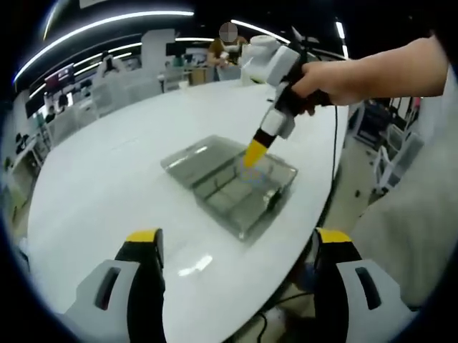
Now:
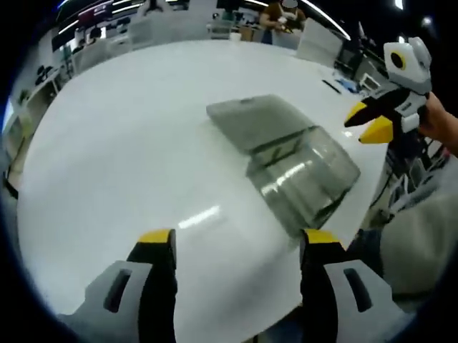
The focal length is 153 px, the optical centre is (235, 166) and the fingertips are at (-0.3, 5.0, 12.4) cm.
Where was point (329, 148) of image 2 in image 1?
[265, 163]
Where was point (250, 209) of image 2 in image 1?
[205, 230]
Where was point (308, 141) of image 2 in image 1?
[243, 164]
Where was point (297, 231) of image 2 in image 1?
[243, 236]
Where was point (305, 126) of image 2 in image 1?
[234, 155]
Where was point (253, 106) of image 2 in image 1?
[197, 150]
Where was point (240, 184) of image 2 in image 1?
[194, 214]
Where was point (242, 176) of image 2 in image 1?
[195, 208]
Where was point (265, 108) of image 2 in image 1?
[206, 149]
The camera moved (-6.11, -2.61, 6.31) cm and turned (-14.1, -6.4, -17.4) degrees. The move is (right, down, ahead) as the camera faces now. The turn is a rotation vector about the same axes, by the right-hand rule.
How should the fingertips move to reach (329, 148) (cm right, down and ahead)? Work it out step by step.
Match in image 1: (265, 163)
Lens distortion: too large to triangulate
Depth by eye ≈ 23.4 cm
Right of the camera ≈ 16.8 cm
Down from the camera ≈ -3.1 cm
From the fingertips = (right, down, depth) - fingertips = (16.8, -3.1, 23.4) - (-0.3, 5.0, 12.4) = (17.1, -8.1, 11.0) cm
Between the fingers? no
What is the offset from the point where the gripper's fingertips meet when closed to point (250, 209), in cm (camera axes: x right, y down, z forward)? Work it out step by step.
Match in image 1: (205, 230)
Lens distortion: too large to triangulate
Depth by eye ≈ 18.2 cm
Right of the camera ≈ 1.8 cm
Down from the camera ≈ 5.4 cm
From the fingertips = (right, down, depth) - fingertips = (1.8, 5.4, 18.2) - (-0.3, 5.0, 12.4) = (2.1, 0.4, 5.8) cm
Between the fingers? no
